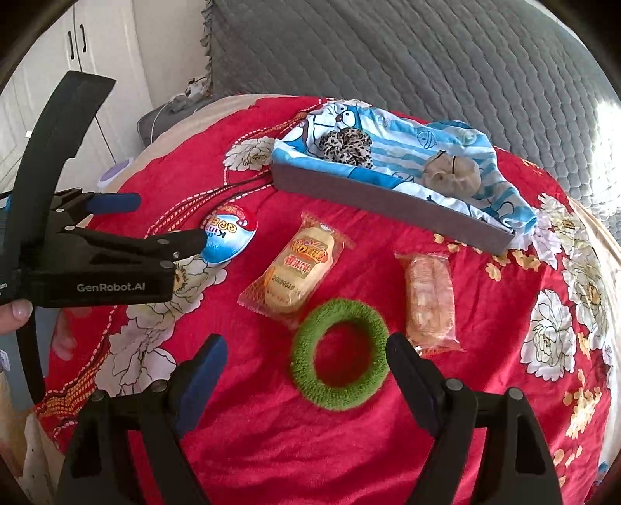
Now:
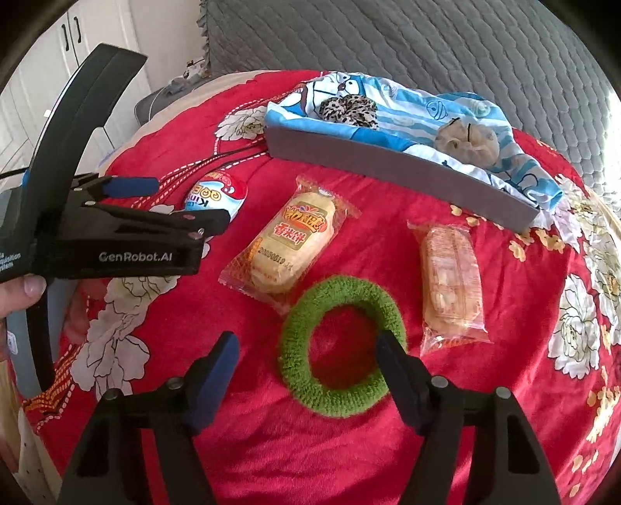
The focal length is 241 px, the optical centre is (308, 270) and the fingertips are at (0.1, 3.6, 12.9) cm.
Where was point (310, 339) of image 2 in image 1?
[315, 349]
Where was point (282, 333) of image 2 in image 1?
[292, 344]
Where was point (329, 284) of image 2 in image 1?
[329, 306]
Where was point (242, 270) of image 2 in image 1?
[258, 293]
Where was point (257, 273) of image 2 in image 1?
[271, 297]
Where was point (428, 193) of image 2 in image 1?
[414, 223]
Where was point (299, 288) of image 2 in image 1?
[306, 308]
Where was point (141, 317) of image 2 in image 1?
[168, 332]
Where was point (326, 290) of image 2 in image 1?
[327, 311]
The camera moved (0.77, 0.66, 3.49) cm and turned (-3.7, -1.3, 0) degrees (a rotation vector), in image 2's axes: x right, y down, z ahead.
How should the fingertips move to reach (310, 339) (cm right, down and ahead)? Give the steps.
Same point in image 1: (315, 349)
Lens distortion: small
With the camera's turn undone = (315, 349) rotated by (3.7, 1.3, 0) degrees = (320, 332)
Disparity in x = 320 - 310 = 10 px
Pixels from centre = 320 - 308 = 12 px
Depth = (focal length * move right - pixels from centre * move ahead) / disparity = (241 * 0.77 - 12 * 3.49) / 10 = (185.57 - 41.88) / 10 = 143.69 / 10 = 14.4 cm
Right of the camera = (x - centre x) * depth / focal length = (310 - 308) * 14.4 / 241 = 0.1 cm
Down from the camera = (y - centre y) * depth / focal length = (339 - 270) * 14.4 / 241 = 4.1 cm
From the fingertips = (right, down, depth) - fingertips = (0.1, 4.1, 14.4) - (0.1, 3.6, 12.9) = (0.0, 0.5, 1.5) cm
If I closed now, would that point be between the fingertips? maybe
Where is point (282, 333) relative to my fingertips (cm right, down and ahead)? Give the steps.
Same point in image 1: (292, 344)
Lens distortion: small
With the camera's turn undone = (292, 344) rotated by (3.7, 1.3, 0) degrees = (298, 327)
Disparity in x = 298 - 282 = 16 px
Pixels from centre = 298 - 308 = -10 px
Depth = (focal length * move right - pixels from centre * move ahead) / disparity = (241 * 0.77 - (-10) * 3.49) / 16 = (185.57 - (-34.9)) / 16 = 220.47 / 16 = 13.8 cm
Right of the camera = (x - centre x) * depth / focal length = (282 - 308) * 13.8 / 241 = -1.5 cm
Down from the camera = (y - centre y) * depth / focal length = (333 - 270) * 13.8 / 241 = 3.6 cm
From the fingertips = (right, down, depth) - fingertips = (-1.5, 3.6, 13.8) - (0.1, 3.6, 12.9) = (-1.6, 0.0, 0.9) cm
If I closed now, would that point be between the fingertips? maybe
